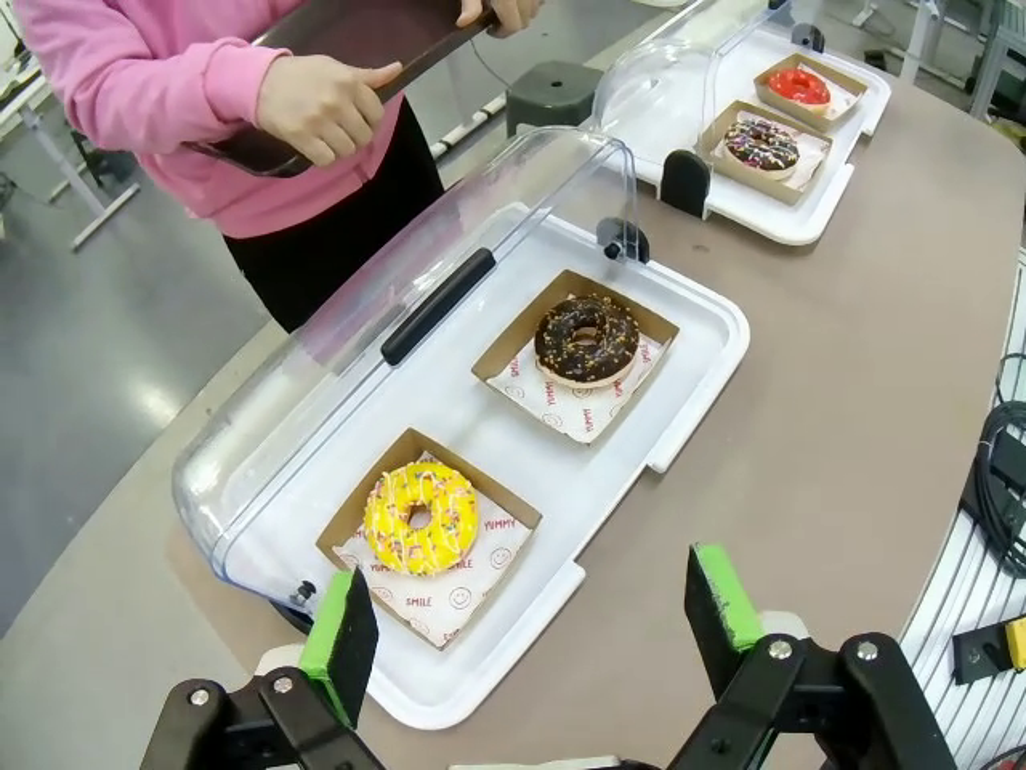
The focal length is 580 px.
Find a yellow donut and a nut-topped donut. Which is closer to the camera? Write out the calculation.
Yellow donut: at (428, 549), depth ≈ 43.5 cm
Nut-topped donut: at (585, 337), depth ≈ 53.1 cm
Compare the depths: 43.5 < 53.1
Closer: yellow donut
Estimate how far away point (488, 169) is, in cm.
42.7
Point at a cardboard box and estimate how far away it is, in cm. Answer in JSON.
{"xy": [824, 124], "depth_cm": 62.4}
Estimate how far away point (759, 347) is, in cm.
51.6
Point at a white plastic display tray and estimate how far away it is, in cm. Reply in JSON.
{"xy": [428, 688], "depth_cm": 40.2}
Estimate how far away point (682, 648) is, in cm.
40.3
